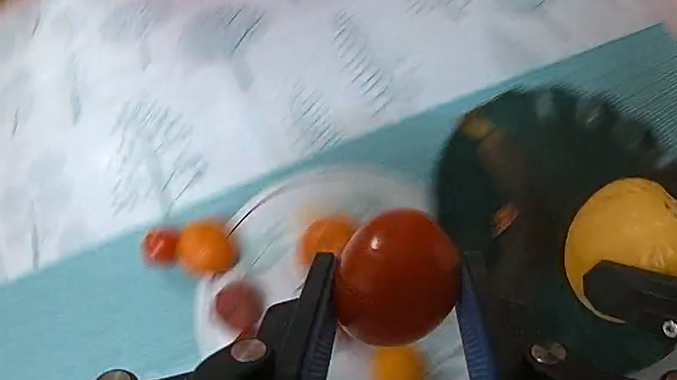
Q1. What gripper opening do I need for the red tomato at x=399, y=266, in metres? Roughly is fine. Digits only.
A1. 0.03

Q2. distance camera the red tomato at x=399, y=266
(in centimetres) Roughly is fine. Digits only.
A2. 10

